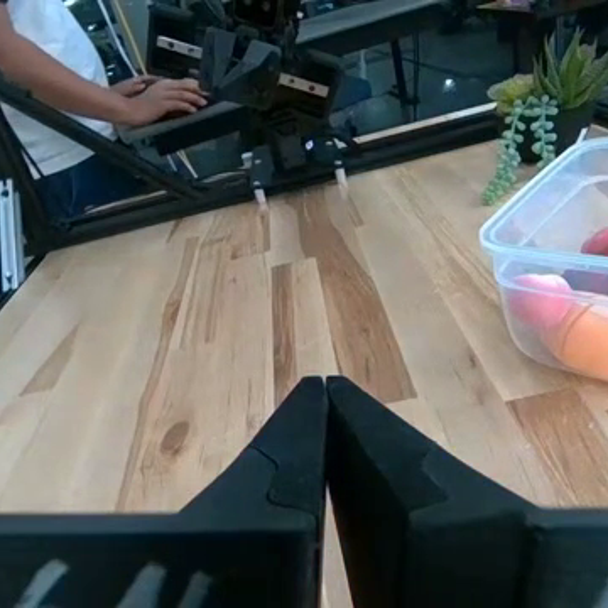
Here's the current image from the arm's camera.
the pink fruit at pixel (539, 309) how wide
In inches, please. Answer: About 1.3 inches across.
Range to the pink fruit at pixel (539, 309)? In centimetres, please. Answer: Somewhere near 29.5 centimetres.
